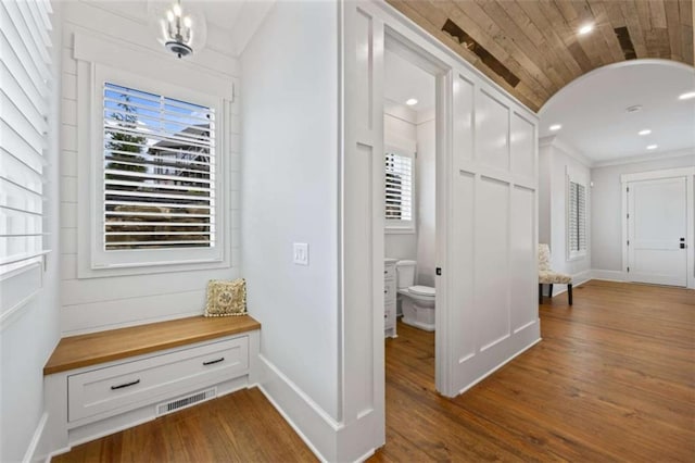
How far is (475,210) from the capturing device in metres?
2.42

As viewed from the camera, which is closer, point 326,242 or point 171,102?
point 326,242

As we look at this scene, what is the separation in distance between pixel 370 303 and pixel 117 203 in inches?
80.8

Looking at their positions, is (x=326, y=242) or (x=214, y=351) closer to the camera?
(x=326, y=242)

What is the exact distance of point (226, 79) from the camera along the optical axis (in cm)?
269

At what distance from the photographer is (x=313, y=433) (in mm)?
1666

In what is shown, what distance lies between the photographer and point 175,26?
162cm

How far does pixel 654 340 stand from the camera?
11.0 ft

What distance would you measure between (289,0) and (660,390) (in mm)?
3992

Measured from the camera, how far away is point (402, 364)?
8.91ft

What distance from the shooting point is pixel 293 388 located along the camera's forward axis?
1878mm

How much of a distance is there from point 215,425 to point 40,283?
1.27 m

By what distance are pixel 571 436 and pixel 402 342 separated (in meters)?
1.62

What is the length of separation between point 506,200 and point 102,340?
11.3 ft

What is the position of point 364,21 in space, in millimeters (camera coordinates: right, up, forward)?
(93, 1159, 1611)

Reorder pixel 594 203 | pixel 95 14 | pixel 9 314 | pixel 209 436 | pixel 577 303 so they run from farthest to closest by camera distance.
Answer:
1. pixel 594 203
2. pixel 577 303
3. pixel 95 14
4. pixel 209 436
5. pixel 9 314

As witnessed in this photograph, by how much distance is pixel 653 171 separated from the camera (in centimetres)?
656

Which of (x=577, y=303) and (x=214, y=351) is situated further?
(x=577, y=303)

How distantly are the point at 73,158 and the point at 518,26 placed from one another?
333cm

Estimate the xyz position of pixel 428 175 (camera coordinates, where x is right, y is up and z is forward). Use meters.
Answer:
(1.16, 0.80, 4.17)

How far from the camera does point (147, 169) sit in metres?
2.32

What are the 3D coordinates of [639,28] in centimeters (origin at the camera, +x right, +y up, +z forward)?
(228, 159, 229)

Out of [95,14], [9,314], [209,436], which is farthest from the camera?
[95,14]
